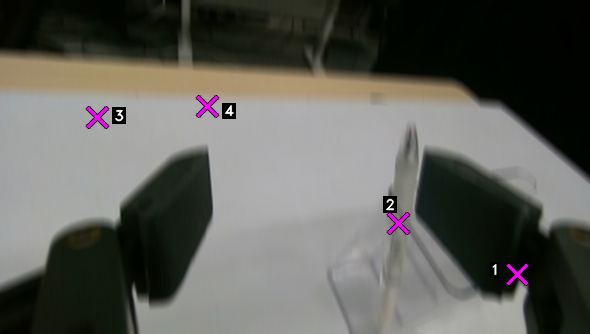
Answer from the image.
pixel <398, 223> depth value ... 16.4 cm
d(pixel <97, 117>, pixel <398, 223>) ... 28.1 cm
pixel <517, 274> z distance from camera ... 7.5 cm
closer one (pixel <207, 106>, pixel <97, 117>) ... Pixel <97, 117>
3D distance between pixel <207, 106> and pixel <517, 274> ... 31.3 cm
